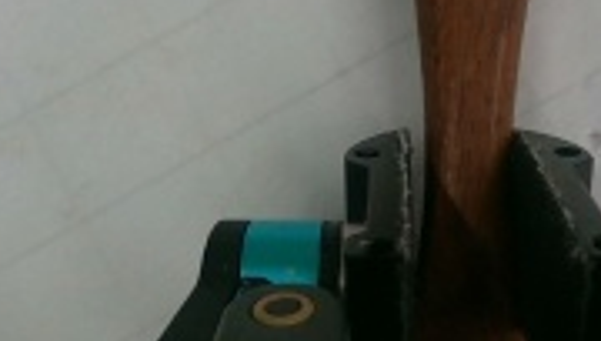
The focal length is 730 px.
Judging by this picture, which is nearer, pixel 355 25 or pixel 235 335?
pixel 235 335

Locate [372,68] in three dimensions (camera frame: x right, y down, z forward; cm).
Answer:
(1.2, -1.6, 11.5)

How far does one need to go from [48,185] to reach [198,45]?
1.29 inches

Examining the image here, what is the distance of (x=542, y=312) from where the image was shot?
0.079 metres

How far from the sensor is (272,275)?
0.254 feet

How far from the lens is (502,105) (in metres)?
0.090

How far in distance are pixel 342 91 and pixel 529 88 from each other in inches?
1.16

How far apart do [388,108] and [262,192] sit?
0.024m

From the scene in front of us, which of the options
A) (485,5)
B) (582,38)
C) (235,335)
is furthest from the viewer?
(582,38)

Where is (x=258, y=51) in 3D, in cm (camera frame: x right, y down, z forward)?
(-0.6, -1.9, 11.7)

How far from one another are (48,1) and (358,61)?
51 millimetres

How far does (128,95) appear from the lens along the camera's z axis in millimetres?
120

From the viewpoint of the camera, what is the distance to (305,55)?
116mm

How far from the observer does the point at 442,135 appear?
9.1 cm

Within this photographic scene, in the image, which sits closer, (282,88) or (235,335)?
(235,335)

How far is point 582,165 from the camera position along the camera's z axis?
8.5 centimetres

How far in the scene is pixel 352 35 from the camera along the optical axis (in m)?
0.115

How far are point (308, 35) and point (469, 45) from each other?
3.5 centimetres

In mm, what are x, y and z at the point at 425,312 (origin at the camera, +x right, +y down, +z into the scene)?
(16, 18, 91)

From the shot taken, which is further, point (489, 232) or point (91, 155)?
point (91, 155)

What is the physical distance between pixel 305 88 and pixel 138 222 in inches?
1.33

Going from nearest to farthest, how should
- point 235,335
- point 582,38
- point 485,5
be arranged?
point 235,335
point 485,5
point 582,38

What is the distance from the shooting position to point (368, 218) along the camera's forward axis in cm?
7.6
